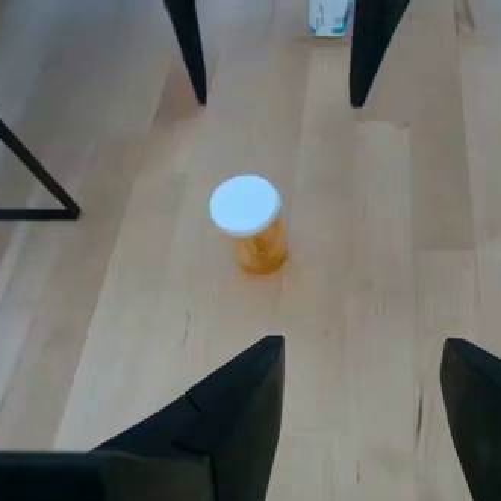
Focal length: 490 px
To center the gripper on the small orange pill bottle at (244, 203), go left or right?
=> left
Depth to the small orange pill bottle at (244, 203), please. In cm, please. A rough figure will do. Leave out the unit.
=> 32
